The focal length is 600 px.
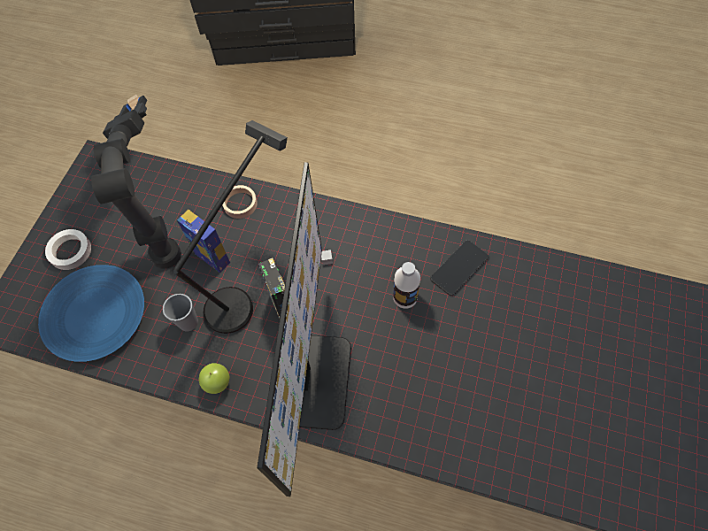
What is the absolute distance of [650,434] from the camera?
4.368ft

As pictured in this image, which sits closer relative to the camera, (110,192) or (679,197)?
(110,192)

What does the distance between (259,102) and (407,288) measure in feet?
5.187

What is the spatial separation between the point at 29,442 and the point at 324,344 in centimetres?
121.5

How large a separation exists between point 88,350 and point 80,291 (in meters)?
0.167

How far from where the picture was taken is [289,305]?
1.005m

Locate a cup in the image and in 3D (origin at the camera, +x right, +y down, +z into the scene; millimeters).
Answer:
(180, 310), at (-425, 109, 1469)

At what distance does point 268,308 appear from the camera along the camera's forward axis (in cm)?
149.8

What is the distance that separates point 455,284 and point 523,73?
62.15 inches

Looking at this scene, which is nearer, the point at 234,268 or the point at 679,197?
the point at 234,268

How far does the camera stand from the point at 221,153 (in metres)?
2.529

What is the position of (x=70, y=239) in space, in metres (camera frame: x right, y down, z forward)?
(-0.759, -0.070, 1.607)

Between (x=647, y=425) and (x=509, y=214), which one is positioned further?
(x=509, y=214)

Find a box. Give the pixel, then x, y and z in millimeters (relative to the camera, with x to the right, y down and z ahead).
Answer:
(273, 283), at (-178, 40, 1335)

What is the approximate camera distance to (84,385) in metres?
2.078

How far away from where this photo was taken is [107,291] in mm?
1528

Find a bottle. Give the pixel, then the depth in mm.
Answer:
[406,286], 1384 mm

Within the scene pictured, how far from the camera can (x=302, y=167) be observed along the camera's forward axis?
8.146ft

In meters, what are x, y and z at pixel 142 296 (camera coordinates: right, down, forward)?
(-0.528, 0.076, 1.497)

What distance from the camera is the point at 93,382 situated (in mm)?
2081
